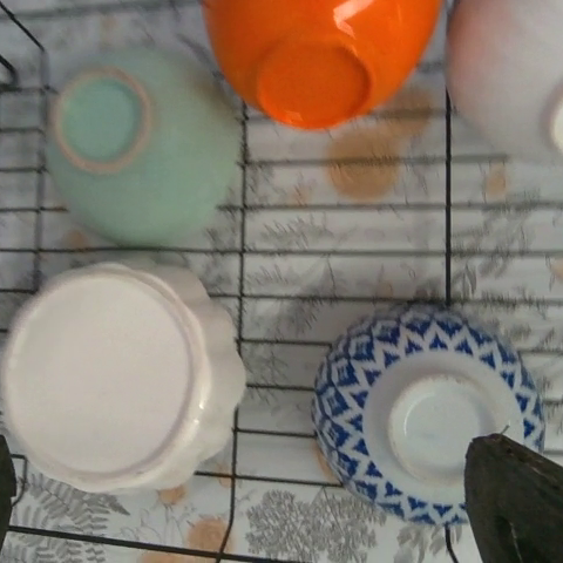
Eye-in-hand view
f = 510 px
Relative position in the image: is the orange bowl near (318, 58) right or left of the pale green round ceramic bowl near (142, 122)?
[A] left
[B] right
B
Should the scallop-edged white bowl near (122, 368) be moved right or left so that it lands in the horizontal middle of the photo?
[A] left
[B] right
B
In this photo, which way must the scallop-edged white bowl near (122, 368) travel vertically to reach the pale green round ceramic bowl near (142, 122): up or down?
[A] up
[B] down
A
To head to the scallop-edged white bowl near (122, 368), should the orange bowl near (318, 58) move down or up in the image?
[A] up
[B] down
B
